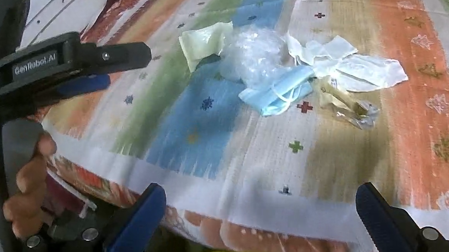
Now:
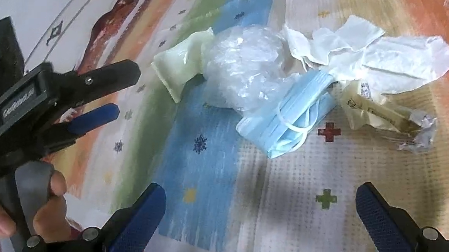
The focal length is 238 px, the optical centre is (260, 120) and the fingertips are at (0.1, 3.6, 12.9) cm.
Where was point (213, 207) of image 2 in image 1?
[211, 147]
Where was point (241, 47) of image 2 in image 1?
[255, 39]
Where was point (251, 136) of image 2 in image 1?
[249, 101]
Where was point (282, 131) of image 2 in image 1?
[273, 99]
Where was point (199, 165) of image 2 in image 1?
[203, 118]
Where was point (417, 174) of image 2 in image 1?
[361, 140]
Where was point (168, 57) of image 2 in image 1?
[194, 36]
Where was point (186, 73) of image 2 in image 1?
[205, 51]
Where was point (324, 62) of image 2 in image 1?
[309, 62]
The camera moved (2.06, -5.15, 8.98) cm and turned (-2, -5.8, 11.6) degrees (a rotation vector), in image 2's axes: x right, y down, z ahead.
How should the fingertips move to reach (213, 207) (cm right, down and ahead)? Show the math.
In image 1: (211, 147)
Lens distortion: too large to triangulate
Estimated depth ≈ 21.4 cm
Right of the camera ≈ -4.5 cm
Down from the camera ≈ 8.4 cm
Offset = (right, down, depth) - fingertips = (-4.5, 8.4, 21.4) - (0.1, 3.6, 12.9) = (-4.6, 4.8, 8.5) cm
Between the fingers? no
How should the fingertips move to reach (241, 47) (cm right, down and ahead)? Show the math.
In image 1: (255, 39)
Lens distortion: small
Without the rotation = (255, 39) rotated by (2, 5.8, -11.6) degrees = (262, 30)
Disparity in x = 262 - 241 = 21 px
Pixels from centre = 262 - 260 = 2 px
Depth = (focal length * move right - pixels from centre * move ahead) / disparity = (238 * 2.06 - 2 * 8.98) / 21 = (490.28 - 17.96) / 21 = 472.32 / 21 = 22.5 cm
Right of the camera ≈ -1.8 cm
Down from the camera ≈ -7.1 cm
Offset = (right, down, depth) - fingertips = (-1.8, -7.1, 22.5) - (0.1, 3.6, 12.9) = (-1.9, -10.7, 9.6) cm
Between the fingers? no
